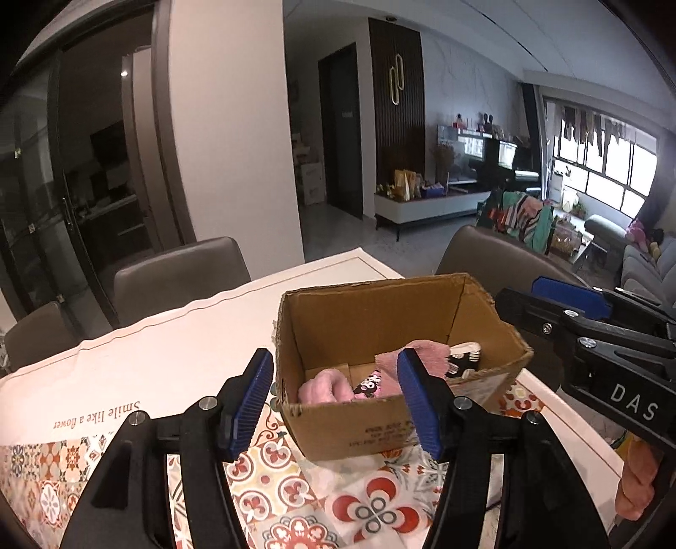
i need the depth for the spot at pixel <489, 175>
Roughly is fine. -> It's about 284 cm away.
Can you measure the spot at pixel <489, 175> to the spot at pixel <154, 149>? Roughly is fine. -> Roughly 366 cm.
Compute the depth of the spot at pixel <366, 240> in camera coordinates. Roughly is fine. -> I'd say 246 cm.
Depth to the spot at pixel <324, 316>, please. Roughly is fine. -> The depth is 31 cm.
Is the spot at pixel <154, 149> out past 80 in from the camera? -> No.
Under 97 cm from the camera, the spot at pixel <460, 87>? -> No.
